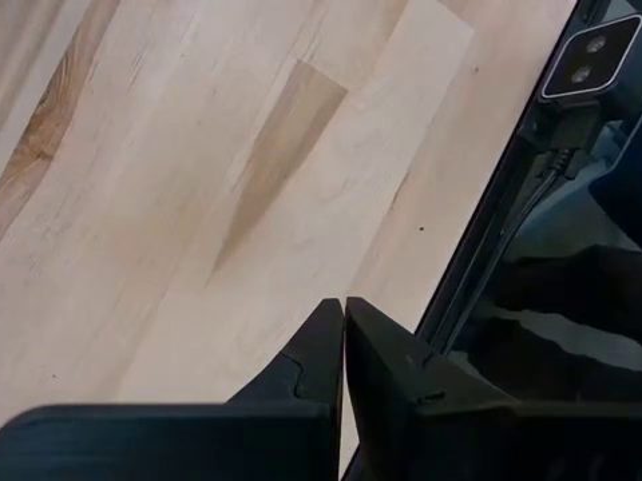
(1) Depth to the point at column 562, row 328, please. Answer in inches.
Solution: 45.7
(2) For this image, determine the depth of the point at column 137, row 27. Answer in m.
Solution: 0.200
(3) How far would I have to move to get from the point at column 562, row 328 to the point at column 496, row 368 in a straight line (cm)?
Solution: 20.9
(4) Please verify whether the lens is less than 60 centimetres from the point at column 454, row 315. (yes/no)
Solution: Yes.
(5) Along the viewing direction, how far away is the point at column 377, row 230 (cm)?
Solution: 24.7
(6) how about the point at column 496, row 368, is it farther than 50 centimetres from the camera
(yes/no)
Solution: Yes.
